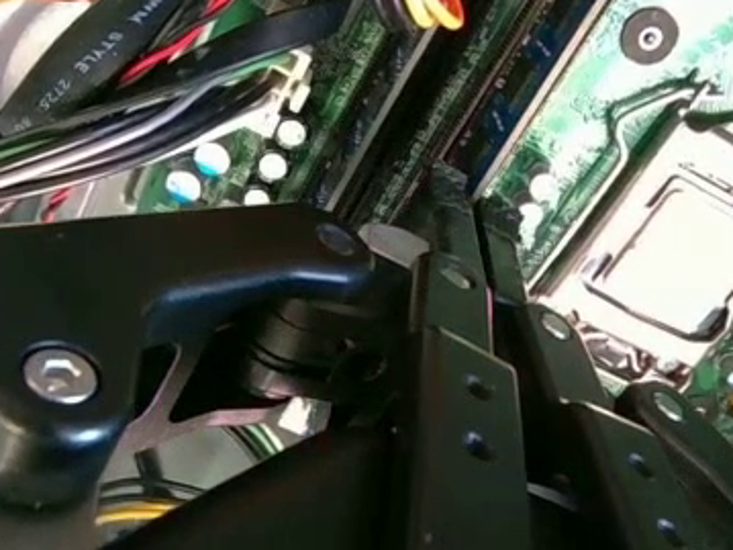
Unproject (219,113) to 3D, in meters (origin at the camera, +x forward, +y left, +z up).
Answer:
(0.135, 0.024, 0.027)

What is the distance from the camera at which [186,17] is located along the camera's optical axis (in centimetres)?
11.5

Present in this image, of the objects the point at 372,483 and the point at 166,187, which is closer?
the point at 372,483

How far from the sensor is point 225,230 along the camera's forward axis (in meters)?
0.104

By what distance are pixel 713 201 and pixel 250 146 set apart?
10.3cm

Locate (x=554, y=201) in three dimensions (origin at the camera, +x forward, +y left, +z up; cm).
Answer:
(18.4, -4.3, 1.7)

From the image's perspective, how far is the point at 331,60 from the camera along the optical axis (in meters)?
0.165

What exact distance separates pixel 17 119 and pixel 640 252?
0.436ft

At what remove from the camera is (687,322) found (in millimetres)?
195

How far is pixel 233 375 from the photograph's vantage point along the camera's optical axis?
11.2cm

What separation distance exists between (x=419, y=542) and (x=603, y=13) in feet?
0.413

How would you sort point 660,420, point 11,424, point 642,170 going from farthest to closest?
1. point 642,170
2. point 660,420
3. point 11,424

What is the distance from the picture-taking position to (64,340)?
7.6 centimetres

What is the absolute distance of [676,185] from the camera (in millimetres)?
177

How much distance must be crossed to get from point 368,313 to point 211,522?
0.048 metres

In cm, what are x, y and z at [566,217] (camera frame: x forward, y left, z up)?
(18.6, -4.6, 1.3)

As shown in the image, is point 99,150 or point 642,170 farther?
point 642,170

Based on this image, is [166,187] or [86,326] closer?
[86,326]

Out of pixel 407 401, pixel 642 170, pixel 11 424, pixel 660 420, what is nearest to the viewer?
pixel 11 424

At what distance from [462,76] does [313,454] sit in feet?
0.347

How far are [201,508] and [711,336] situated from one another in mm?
160

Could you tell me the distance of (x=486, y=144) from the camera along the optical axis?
174 millimetres

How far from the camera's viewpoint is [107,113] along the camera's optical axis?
11.9 centimetres
